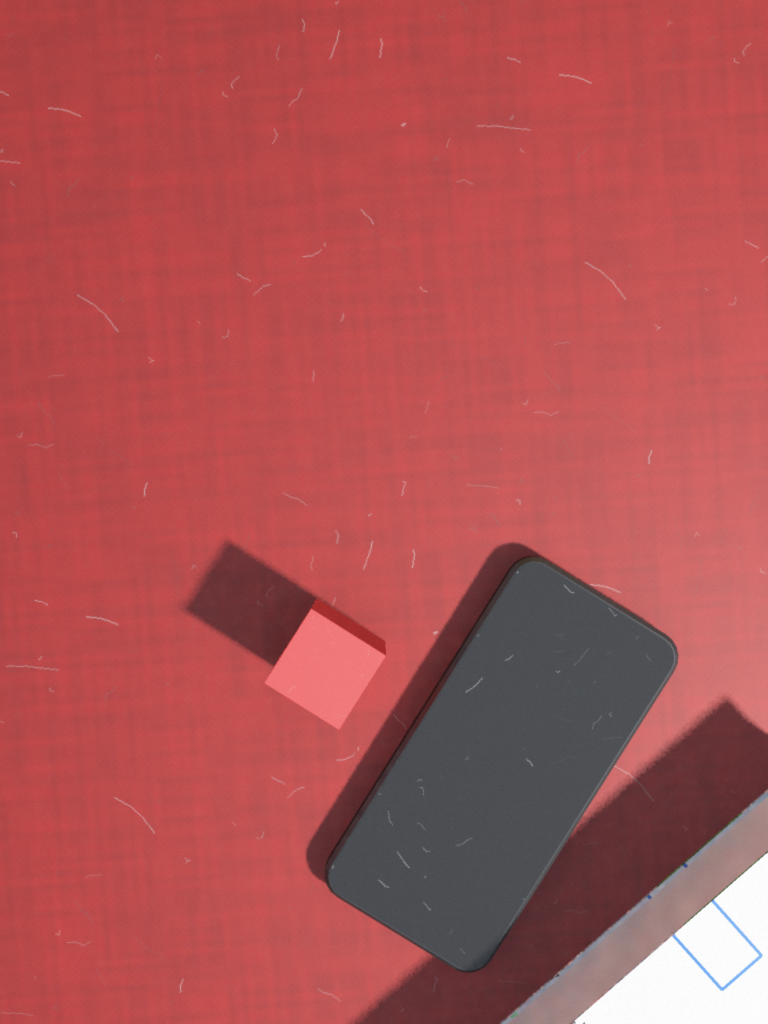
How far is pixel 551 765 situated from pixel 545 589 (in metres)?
0.06

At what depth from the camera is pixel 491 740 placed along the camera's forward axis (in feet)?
1.15

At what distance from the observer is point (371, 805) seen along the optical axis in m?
0.35

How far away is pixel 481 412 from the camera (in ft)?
1.16

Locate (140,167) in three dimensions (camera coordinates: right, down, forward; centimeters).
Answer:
(-8.7, -12.3, 35.2)

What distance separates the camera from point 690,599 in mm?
357

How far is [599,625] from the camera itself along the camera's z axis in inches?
13.74

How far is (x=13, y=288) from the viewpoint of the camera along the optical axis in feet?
1.16

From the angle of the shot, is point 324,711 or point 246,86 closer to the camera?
point 324,711

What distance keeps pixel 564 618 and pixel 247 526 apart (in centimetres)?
11.8

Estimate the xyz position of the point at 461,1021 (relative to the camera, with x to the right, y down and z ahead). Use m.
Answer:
(0.028, 0.187, 0.362)

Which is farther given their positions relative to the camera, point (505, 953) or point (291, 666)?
point (505, 953)

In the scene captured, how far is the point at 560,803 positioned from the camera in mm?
351

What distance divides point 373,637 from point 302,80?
20.0 cm

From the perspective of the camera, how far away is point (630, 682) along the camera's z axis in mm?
350

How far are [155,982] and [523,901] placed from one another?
0.14 metres

